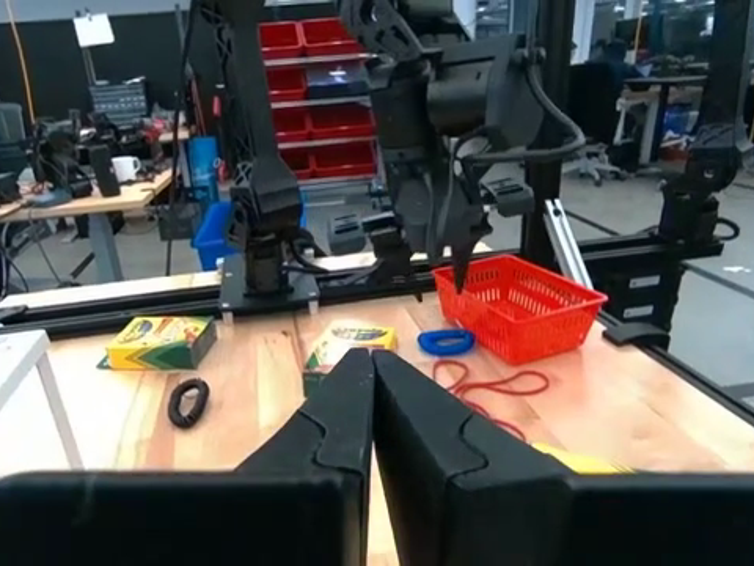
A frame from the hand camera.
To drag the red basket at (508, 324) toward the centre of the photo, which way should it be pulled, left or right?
Left.
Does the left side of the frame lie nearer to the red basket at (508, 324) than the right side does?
No.
